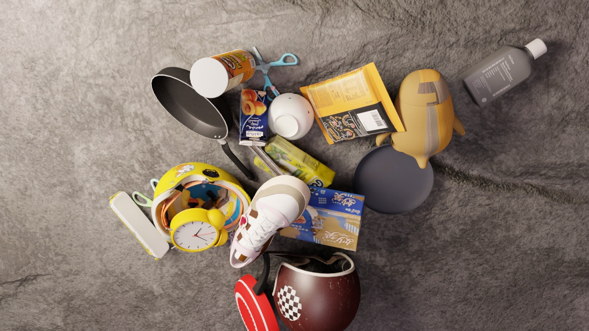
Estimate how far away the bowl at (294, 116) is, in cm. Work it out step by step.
Opposite edges: (291, 92), (291, 140)
Physical span: about 11.2 cm
Apparent span = 140 - 92 = 48 px
Focal length: about 420 px
Depth = focal length * physical span / apparent span = 420 * 11.2 / 48 = 98.0 cm
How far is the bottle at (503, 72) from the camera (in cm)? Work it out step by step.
Opposite edges: (468, 92), (544, 43)
Physical span: about 20.1 cm
Apparent span = sqrt((544 - 468)^2 + (92 - 43)^2) = 90 px
Depth = focal length * physical span / apparent span = 420 * 20.1 / 90 = 93.8 cm
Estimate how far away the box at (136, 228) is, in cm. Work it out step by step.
Opposite edges: (113, 194), (164, 255)
Physical span: about 21.6 cm
Apparent span = sqrt((164 - 113)^2 + (255 - 194)^2) = 80 px
Depth = focal length * physical span / apparent span = 420 * 21.6 / 80 = 113.4 cm
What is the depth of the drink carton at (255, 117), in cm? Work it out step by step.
Opposite edges: (253, 89), (252, 146)
Physical span: about 13.0 cm
Apparent span = sqrt((253 - 252)^2 + (146 - 89)^2) = 57 px
Depth = focal length * physical span / apparent span = 420 * 13.0 / 57 = 95.8 cm
